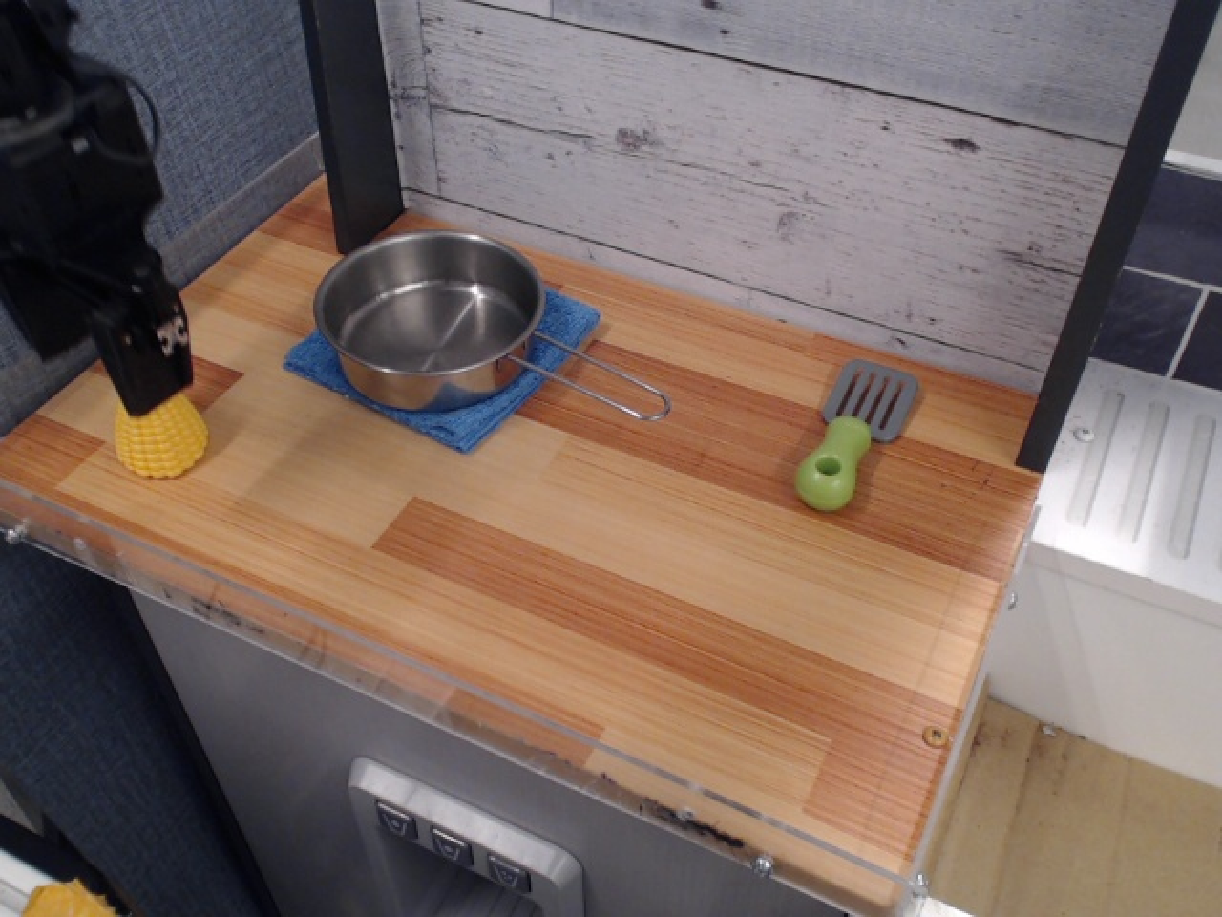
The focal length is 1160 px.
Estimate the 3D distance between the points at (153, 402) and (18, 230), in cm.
7.2
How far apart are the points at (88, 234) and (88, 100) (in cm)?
4.4
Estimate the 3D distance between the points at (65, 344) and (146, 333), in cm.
7.8
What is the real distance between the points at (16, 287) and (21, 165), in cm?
7.4
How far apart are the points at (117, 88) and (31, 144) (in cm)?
3.3
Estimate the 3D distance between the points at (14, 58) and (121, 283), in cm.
7.1
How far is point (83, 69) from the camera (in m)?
0.371
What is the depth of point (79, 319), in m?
0.442
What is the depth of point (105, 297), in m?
0.389
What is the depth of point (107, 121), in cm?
37.2
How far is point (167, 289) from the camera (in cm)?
38.8
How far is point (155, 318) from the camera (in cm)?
37.9
